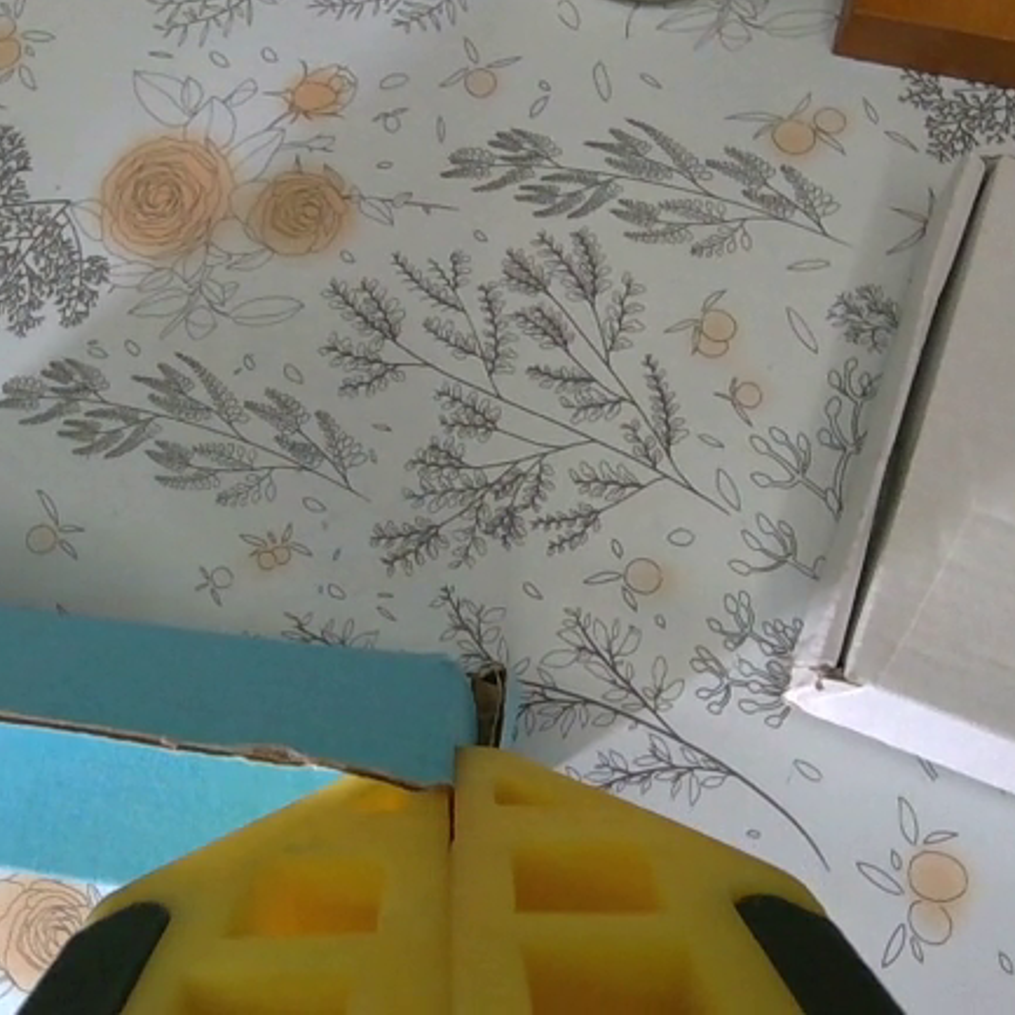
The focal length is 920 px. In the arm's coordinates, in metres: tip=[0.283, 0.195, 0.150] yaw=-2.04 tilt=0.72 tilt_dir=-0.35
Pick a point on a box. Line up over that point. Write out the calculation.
Box: at (997, 622)
Spot straight below the gripper: (505, 745)
Error right in the picture ≈ 0.106 m
Error up in the picture ≈ 0.023 m
Picture right, in the arm's axes = (cos(yaw), sin(yaw)) = (cos(-2.04), sin(-2.04)) = (-0.452, -0.892)
Picture up, in the arm's axes = (-sin(yaw), cos(yaw)) = (0.892, -0.452)
Move = error right · picture right + error up · picture up = 0.106 · (-0.452, -0.892) + 0.023 · (0.892, -0.452) = (-0.027, -0.105) m
Goal = tip + move = (0.283, 0.195) + (-0.027, -0.105) = (0.256, 0.090) m
Distance to move = √((-0.027)² + (-0.105)²) = 0.108 m
Lined up already (within 0.02 m)? 0.108 ≥ 0.02, so no
